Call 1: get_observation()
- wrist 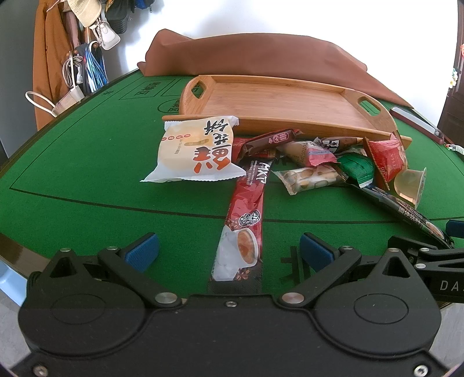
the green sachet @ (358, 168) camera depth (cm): 19.4
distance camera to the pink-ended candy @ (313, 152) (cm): 20.4
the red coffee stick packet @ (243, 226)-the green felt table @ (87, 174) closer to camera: red coffee stick packet
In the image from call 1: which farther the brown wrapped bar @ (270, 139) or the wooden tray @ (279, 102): wooden tray
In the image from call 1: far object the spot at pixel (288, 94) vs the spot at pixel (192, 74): spot at pixel (192, 74)
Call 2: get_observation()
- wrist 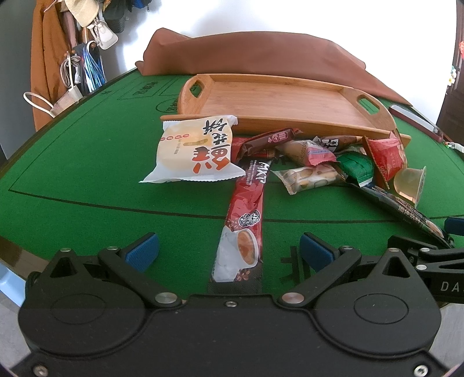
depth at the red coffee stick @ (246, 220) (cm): 15.4
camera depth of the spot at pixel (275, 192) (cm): 19.9
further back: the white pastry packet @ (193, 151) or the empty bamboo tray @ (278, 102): empty bamboo tray
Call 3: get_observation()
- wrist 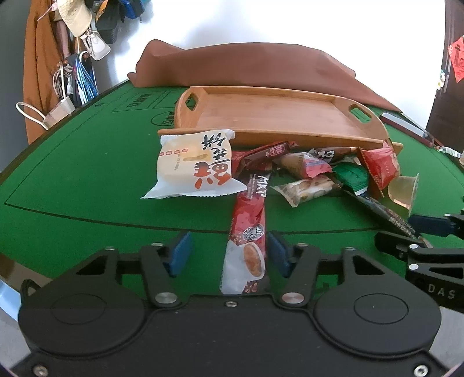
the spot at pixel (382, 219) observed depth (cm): 17.2
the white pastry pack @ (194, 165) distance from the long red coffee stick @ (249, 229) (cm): 8.2
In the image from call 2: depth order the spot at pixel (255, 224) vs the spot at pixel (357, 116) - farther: spot at pixel (357, 116)
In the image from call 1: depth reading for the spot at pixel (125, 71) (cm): 102.3
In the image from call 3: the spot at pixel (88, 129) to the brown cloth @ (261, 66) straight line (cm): 48.0
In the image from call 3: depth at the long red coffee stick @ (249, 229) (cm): 16.2
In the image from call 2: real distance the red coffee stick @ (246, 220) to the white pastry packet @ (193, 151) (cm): 8.5
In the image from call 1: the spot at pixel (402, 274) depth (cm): 6.3
